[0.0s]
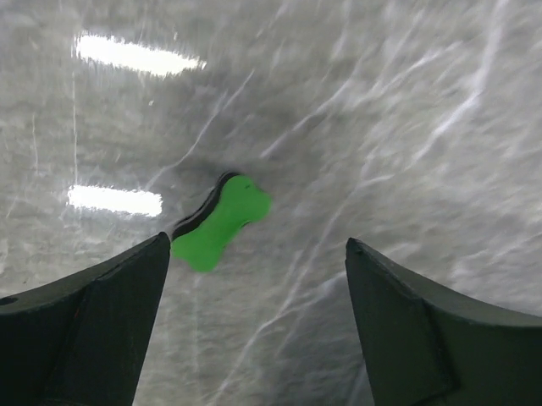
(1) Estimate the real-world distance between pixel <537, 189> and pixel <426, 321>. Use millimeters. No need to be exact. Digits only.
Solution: 318
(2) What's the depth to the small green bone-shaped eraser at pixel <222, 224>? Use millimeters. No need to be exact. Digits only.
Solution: 228
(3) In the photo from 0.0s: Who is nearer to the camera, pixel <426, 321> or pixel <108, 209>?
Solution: pixel <426, 321>
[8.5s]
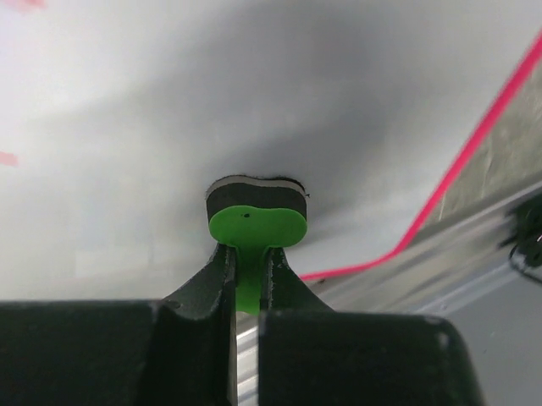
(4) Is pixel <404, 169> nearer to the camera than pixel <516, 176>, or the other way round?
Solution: pixel <404, 169>
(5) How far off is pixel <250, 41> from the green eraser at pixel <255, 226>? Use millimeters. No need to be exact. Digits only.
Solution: 63
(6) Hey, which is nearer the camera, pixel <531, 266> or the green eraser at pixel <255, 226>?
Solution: green eraser at pixel <255, 226>
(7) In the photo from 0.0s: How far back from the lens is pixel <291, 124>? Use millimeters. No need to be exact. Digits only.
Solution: 237
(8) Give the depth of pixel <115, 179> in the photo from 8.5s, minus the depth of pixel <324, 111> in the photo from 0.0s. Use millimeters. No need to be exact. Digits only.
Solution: -117
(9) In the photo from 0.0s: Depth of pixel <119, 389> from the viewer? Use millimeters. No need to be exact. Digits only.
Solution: 104
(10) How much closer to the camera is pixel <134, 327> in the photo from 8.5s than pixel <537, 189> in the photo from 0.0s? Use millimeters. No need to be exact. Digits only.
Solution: 275
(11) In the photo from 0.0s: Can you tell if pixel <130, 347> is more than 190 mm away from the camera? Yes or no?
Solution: No.
